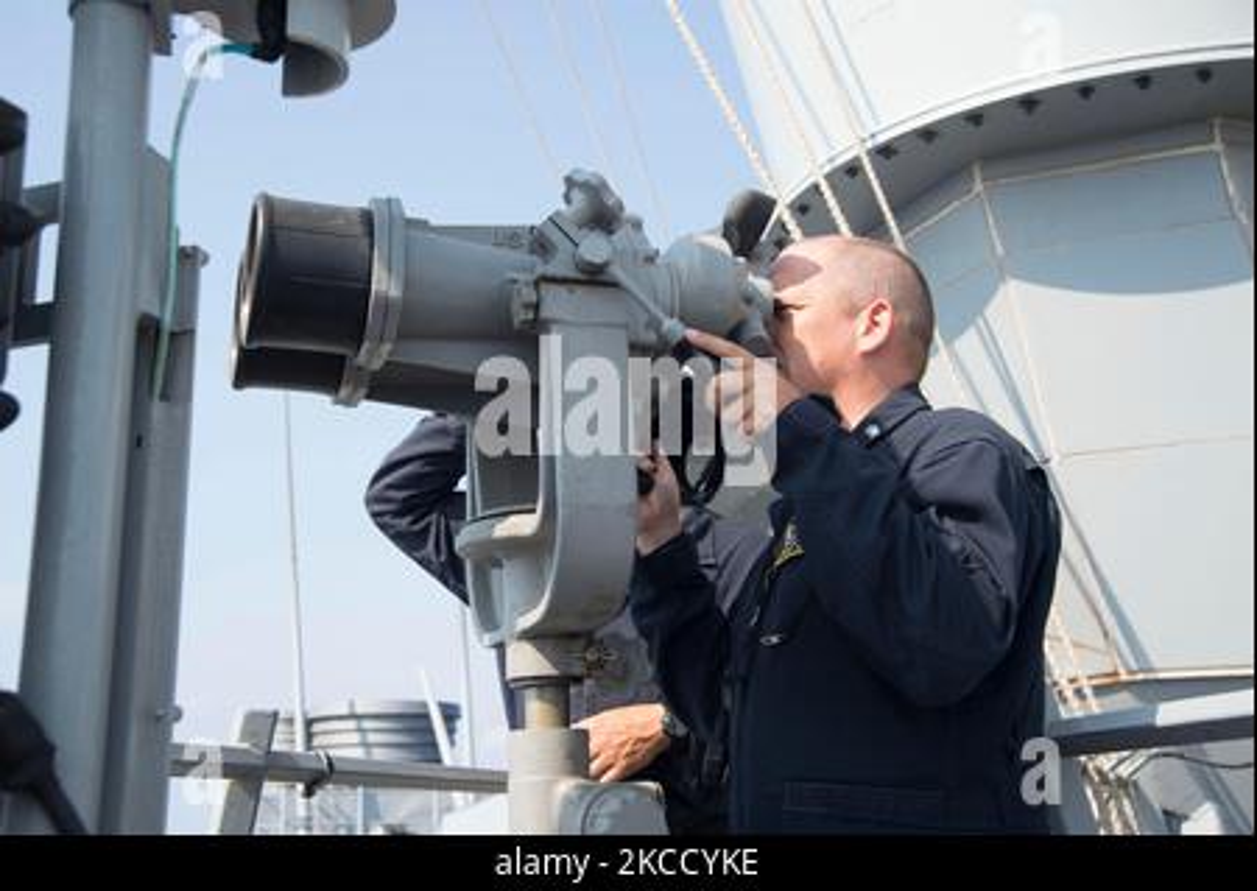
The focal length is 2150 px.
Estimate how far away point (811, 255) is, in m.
3.060
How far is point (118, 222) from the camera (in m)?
2.388
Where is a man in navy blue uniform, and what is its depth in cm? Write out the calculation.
Position in the image: (861, 579)
Endpoints: (839, 238), (878, 830)
Size in pixels = sqrt((878 - 839)^2 + (830 - 238)^2) = 593 px
Actual size ≈ 78.3 cm
Depth = focal length * actual size / size in pixels = 2150 * 78.3 / 593 = 283.9 cm
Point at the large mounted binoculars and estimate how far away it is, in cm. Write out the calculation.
Position in the image: (512, 333)
Endpoints: (250, 227), (629, 451)
Size in pixels = sqrt((629 - 250)^2 + (451 - 227)^2) = 440 px
Actual size ≈ 52.5 cm
Depth = focal length * actual size / size in pixels = 2150 * 52.5 / 440 = 256.5 cm
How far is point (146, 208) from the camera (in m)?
2.436
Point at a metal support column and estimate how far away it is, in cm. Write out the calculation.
Position in the image: (152, 573)
Endpoints: (129, 830), (185, 249)
Size in pixels = sqrt((185 - 129)^2 + (830 - 249)^2) = 584 px
Actual size ≈ 64.9 cm
Depth = focal length * actual size / size in pixels = 2150 * 64.9 / 584 = 238.9 cm
